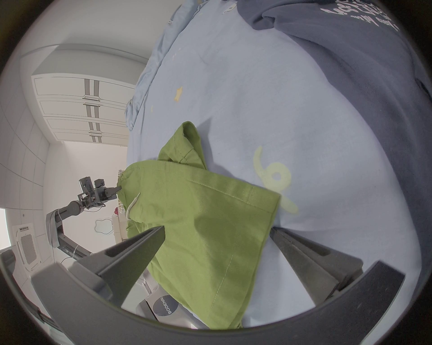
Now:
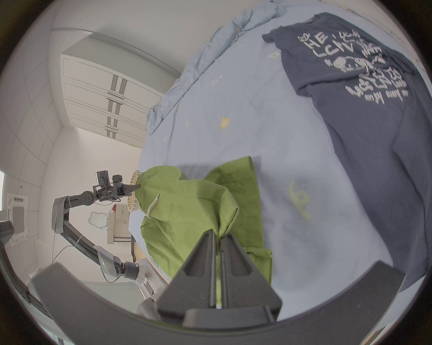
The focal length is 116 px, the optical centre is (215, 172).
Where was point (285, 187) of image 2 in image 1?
[247, 160]
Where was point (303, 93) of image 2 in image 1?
[262, 25]
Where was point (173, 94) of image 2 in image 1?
[143, 82]
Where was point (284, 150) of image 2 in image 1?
[240, 100]
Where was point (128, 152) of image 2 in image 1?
[117, 153]
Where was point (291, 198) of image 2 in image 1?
[258, 179]
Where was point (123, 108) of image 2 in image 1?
[101, 110]
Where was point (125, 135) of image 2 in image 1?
[110, 137]
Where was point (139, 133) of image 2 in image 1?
[123, 131]
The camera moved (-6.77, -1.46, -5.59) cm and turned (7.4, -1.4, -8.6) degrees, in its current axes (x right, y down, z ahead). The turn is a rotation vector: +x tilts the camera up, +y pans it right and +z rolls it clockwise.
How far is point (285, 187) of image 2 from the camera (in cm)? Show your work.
Same point in image 1: (247, 160)
Lens distortion: too large to triangulate
Depth by eye ≈ 14.2 cm
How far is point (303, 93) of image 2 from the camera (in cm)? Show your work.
Same point in image 1: (262, 25)
Lens distortion: too large to triangulate
Depth by eye ≈ 13.8 cm
